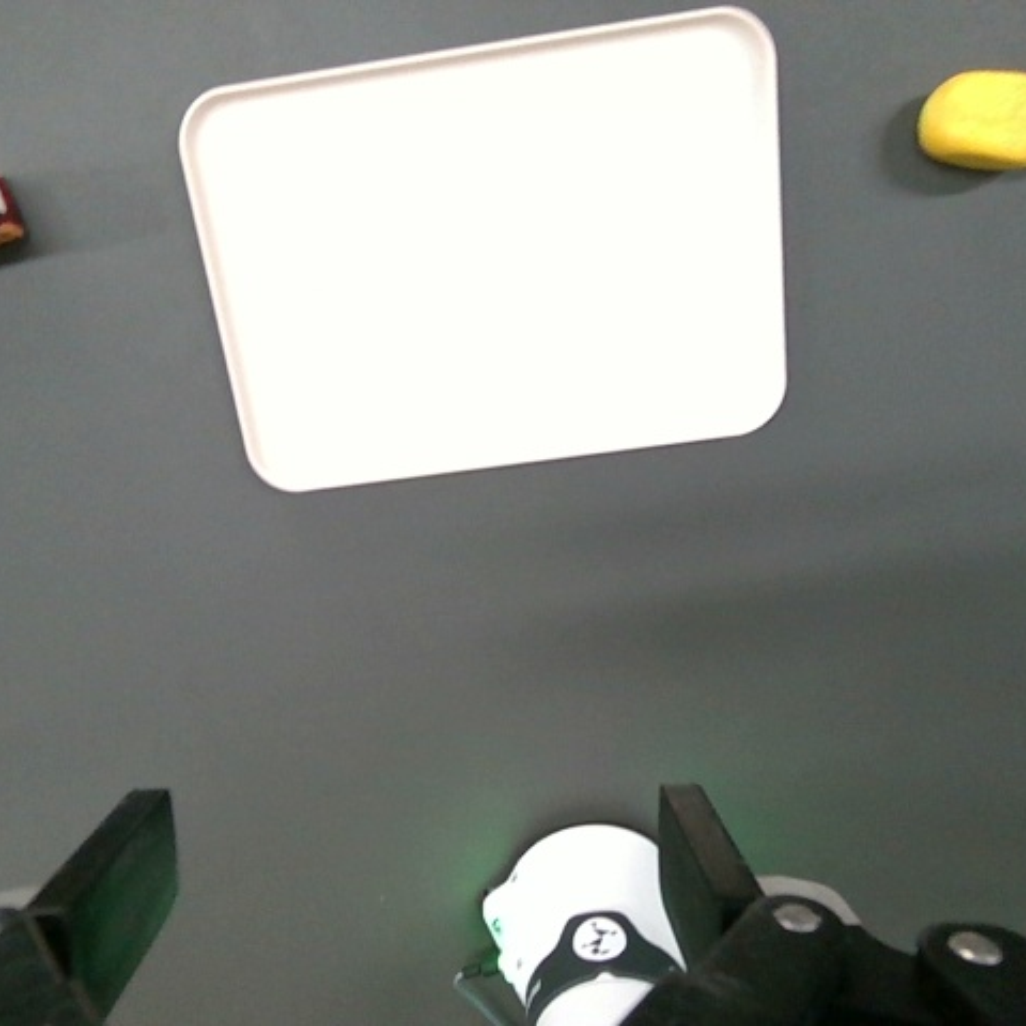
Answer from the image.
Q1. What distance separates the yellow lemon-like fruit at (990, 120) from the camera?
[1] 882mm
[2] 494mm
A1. 2

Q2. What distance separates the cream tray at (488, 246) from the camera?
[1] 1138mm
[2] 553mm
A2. 2

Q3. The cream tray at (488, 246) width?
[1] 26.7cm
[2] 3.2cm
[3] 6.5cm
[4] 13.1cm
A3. 1

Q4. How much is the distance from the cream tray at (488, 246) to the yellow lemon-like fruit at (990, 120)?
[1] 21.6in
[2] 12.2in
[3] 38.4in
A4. 2

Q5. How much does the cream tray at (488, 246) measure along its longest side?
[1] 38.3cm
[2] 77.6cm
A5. 1

